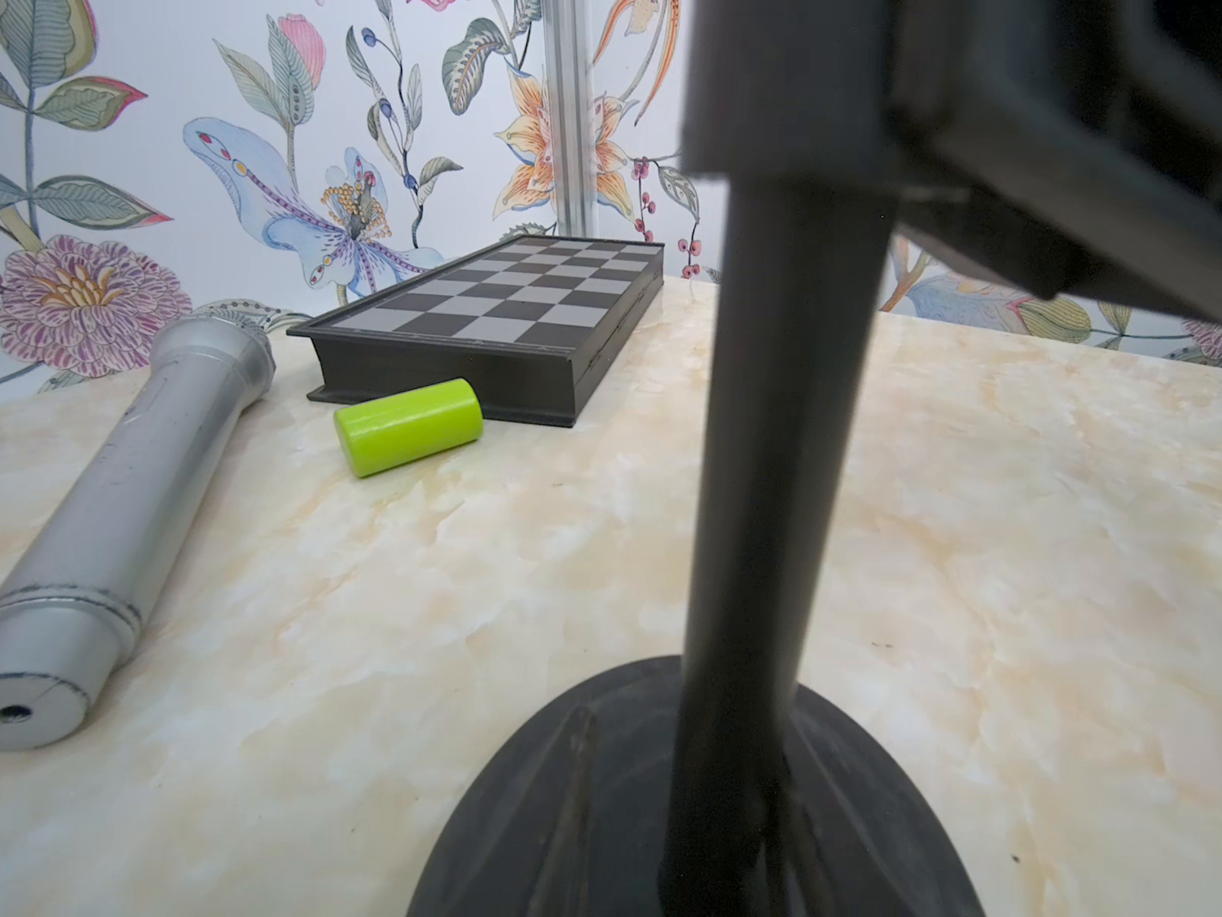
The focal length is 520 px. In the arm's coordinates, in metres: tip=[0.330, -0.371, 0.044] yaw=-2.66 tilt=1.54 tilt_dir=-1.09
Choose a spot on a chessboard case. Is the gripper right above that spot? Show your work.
Chessboard case: pixel (486, 322)
Where the gripper would land: (673, 862)
Gap right in the image ≈ -0.115 m
Gap up in the image ≈ 0.240 m
Image right, in the arm's axes = (cos(yaw), sin(yaw)) = (cos(-2.66), sin(-2.66)) = (-0.886, -0.463)
Image up, in the arm's axes = (-sin(yaw), cos(yaw)) = (0.463, -0.886)
Move = gap right · image right + gap up · image up = -0.115 · (-0.886, -0.463) + 0.240 · (0.463, -0.886) = (0.213, -0.159) m
Target = tip + move = (0.330, -0.371) + (0.213, -0.159) = (0.543, -0.530) m
Distance to move = √(0.213² + (-0.159)²) = 0.266 m
Lined up (within 0.02 m)? 0.266 ≥ 0.02, so no
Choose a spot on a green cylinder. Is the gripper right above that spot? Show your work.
Green cylinder: pixel (399, 428)
Where the gripper would land: (673, 862)
Gap right in the image ≈ -0.124 m
Gap up in the image ≈ 0.144 m
Image right, in the arm's axes = (cos(yaw), sin(yaw)) = (cos(-2.66), sin(-2.66)) = (-0.886, -0.463)
Image up, in the arm's axes = (-sin(yaw), cos(yaw)) = (0.463, -0.886)
Move = gap right · image right + gap up · image up = -0.124 · (-0.886, -0.463) + 0.144 · (0.463, -0.886) = (0.177, -0.070) m
Target = tip + move = (0.330, -0.371) + (0.177, -0.070) = (0.507, -0.441) m
Distance to move = √(0.177² + (-0.070)²) = 0.190 m
Lined up (within 0.02 m)? 0.190 ≥ 0.02, so no
